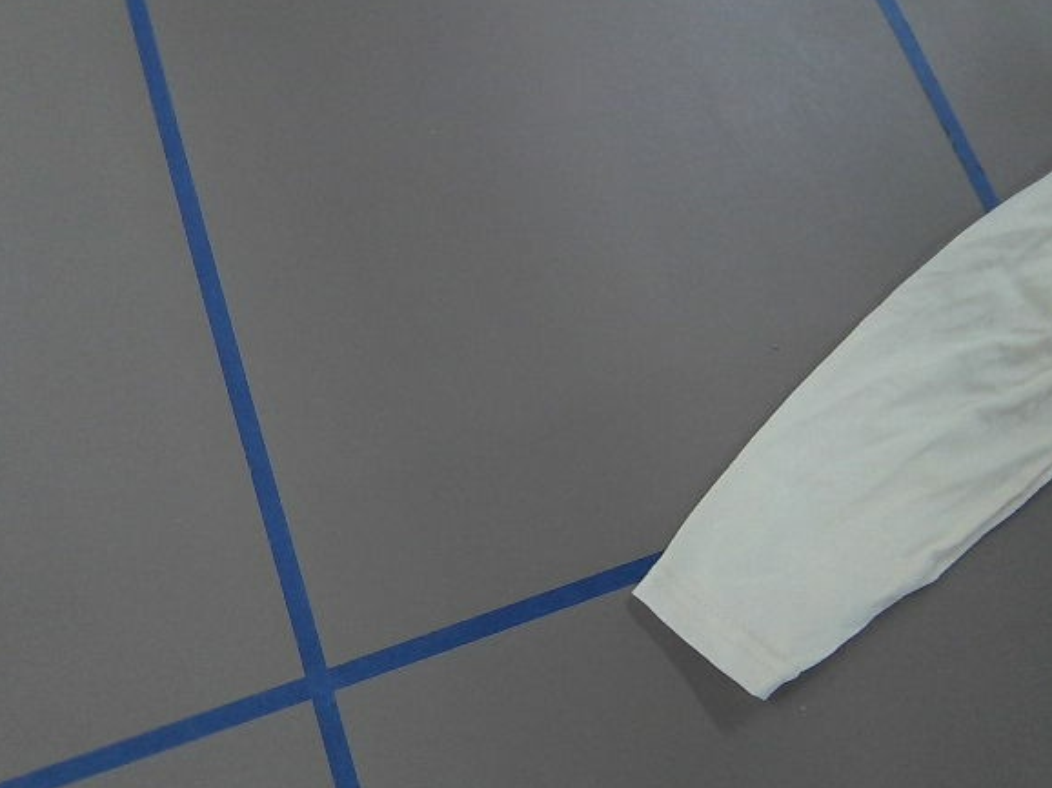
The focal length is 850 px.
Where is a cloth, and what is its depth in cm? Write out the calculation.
Location: (954, 403)
Opposite edges: (841, 346), (1004, 520)
Size in the image = √((1004 - 841)² + (520 - 346)²) = 238 px
Real size ≈ 11.2 cm
Depth = focal length × real size / size in the image = 850 × 11.2 / 238 = 40.0 cm
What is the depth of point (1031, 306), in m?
0.431
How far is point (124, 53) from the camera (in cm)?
44.3
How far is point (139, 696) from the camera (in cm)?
36.6
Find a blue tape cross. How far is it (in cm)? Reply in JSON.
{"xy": [273, 517], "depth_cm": 38.8}
